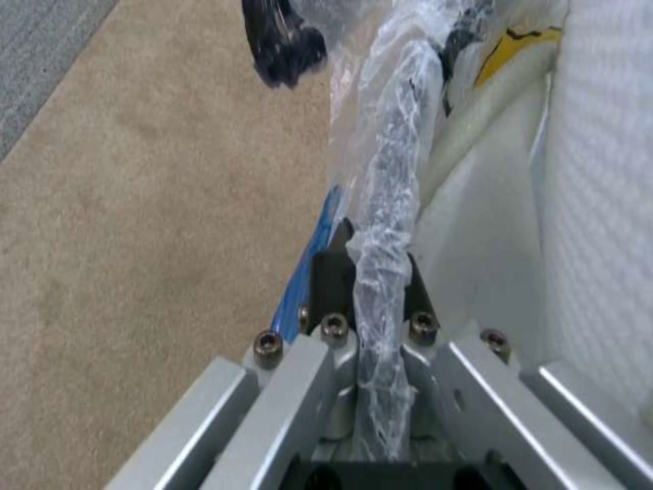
> Not the pixel distance, the real one: how far is point [34, 264] from point [84, 466]? [m]
0.207
> Not the pixel distance, the real one: how far is point [160, 130] from point [350, 285]? [m]
0.536
> Not the pixel distance, the real one: how far is point [184, 273] from point [67, 179]? [m]
0.213
> In terms of distance from the camera, does point [184, 273] exceed point [350, 285]? Return a boolean.
True
> Which is farther away in this picture, point [67, 179] or point [375, 290]?
point [67, 179]
> Estimate depth: point [34, 264]. [m]
0.411
> Give the depth of point [84, 466] relative to the camera. [m]
0.338
> What's the depth of point [160, 130] in this frame? [m]
0.537
